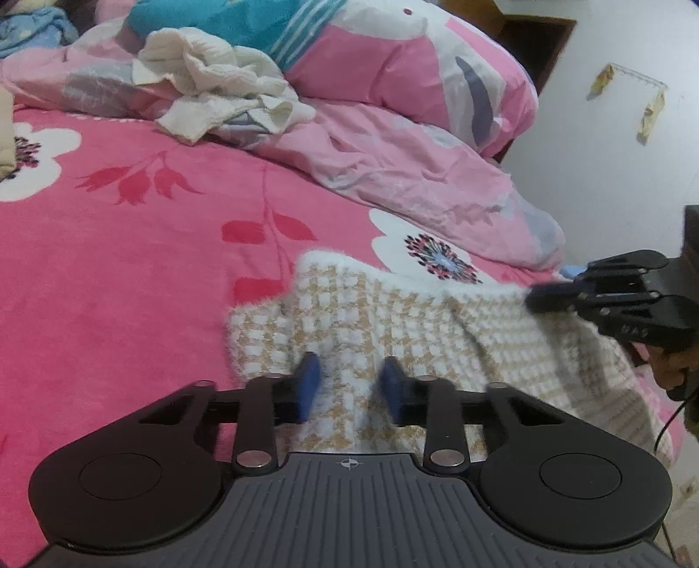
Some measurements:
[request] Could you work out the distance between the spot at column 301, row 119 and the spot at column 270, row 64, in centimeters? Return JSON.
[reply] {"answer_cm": 18.3}
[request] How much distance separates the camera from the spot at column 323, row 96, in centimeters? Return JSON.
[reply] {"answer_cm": 60.7}
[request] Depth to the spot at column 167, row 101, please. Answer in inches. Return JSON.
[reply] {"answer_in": 15.6}
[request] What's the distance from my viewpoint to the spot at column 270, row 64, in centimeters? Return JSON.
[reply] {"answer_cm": 50.3}
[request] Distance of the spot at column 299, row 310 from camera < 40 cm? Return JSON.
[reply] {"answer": true}
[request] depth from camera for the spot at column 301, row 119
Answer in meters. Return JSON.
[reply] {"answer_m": 0.462}
